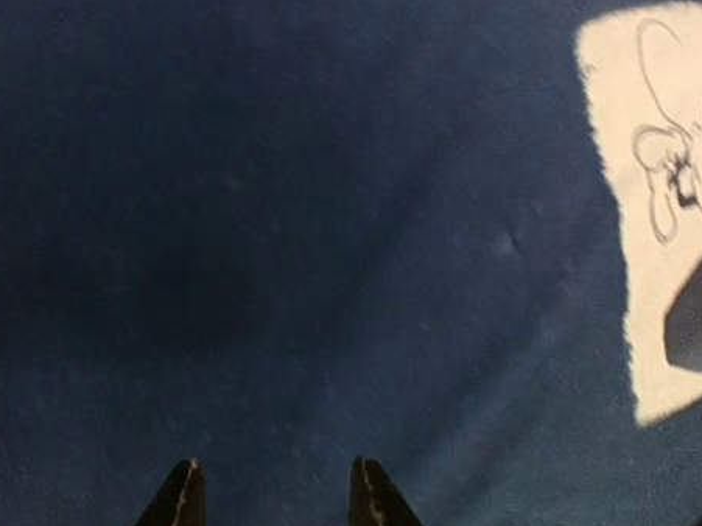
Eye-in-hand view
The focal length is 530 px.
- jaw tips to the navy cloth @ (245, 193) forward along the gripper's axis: 9 cm
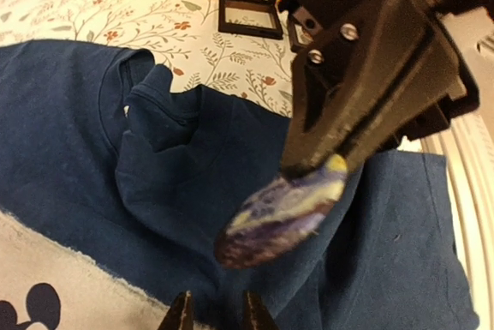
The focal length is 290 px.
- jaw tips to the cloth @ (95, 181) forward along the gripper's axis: 9 cm
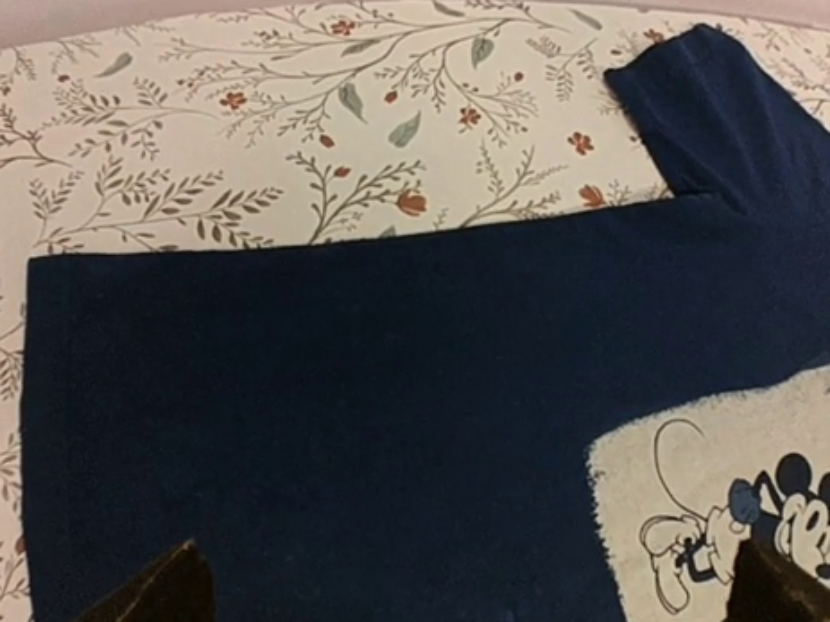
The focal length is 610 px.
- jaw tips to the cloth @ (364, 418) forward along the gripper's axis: 15 cm
